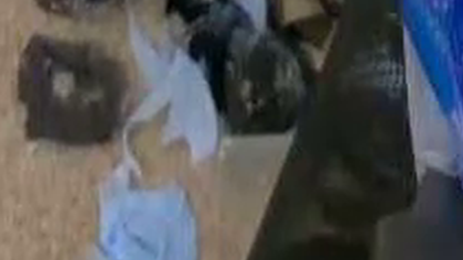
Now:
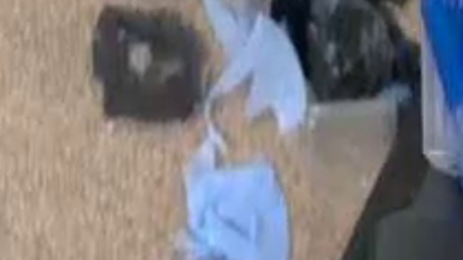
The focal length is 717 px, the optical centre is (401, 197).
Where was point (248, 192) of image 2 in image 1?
[159, 213]
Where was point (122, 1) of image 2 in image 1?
[50, 32]
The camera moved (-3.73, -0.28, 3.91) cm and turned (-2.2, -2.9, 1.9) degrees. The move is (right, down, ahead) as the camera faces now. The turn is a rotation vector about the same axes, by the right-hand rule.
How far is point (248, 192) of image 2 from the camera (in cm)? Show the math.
Match in image 1: (159, 213)
Lens distortion: small
With the camera's turn undone = (159, 213) rotated by (2.2, 2.9, -1.9) degrees = (199, 193)
Disparity in x = 199 − 248 = -49 px
Pixels from centre = 199 − 401 = -202 px
Depth = (focal length × move right − pixels from centre × move ahead) / disparity = (717 × (-3.73) − (-202) × 3.91) / (-49) = (-2674.41 − (-789.82)) / (-49) = -1884.59 / (-49) = 38.5 cm
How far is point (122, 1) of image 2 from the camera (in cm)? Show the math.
Match in image 1: (50, 32)
Lens distortion: small, but non-square pixels can throw off triangulation
Estimated depth ≈ 39.9 cm
